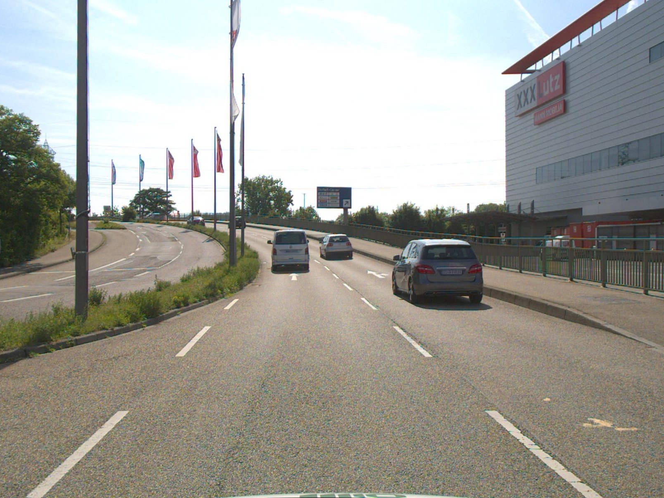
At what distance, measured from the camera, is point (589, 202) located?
3137 inches

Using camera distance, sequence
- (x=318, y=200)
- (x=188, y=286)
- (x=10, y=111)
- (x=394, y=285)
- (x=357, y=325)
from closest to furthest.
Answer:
(x=357, y=325)
(x=188, y=286)
(x=394, y=285)
(x=10, y=111)
(x=318, y=200)

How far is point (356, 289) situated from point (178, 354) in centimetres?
1071

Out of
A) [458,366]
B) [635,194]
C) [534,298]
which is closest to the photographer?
[458,366]

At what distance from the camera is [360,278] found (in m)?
23.4

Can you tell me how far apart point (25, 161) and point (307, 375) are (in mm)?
38460

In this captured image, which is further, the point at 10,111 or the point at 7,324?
the point at 10,111

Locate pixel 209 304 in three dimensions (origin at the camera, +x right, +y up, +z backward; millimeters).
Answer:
(-2645, -1154, -14475)

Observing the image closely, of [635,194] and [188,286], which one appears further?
[635,194]

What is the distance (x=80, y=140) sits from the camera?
37.6ft

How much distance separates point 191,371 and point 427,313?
6475mm

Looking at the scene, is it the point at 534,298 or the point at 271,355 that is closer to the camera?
the point at 271,355

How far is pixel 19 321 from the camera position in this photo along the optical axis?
9.89 meters

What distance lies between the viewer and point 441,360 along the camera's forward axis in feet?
27.5

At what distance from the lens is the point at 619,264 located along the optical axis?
1695cm

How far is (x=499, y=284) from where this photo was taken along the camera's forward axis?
1781cm

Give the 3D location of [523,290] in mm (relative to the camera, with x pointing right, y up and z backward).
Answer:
(4525, -943, -15989)

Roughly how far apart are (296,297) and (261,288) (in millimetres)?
3072

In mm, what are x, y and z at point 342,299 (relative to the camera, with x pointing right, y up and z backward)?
(256, -1144, -15851)

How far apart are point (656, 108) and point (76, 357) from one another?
3094 inches

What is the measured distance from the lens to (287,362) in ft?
26.8

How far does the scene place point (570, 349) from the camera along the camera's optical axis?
9.27m

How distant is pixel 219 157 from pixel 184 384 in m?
68.9
